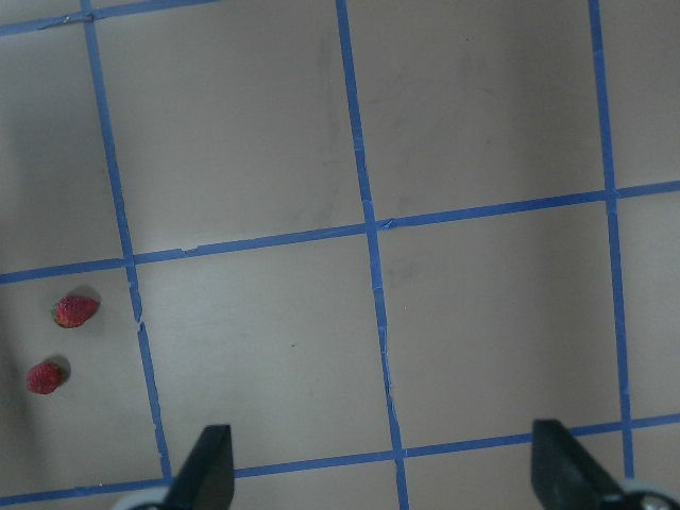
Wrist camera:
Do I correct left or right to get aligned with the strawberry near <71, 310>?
left
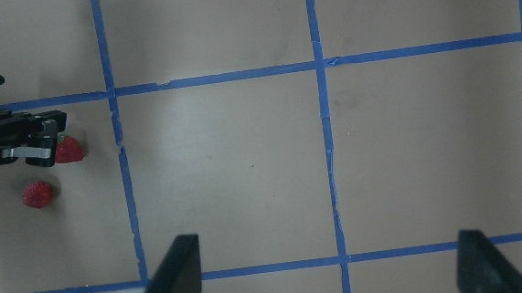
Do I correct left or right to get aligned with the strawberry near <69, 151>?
left
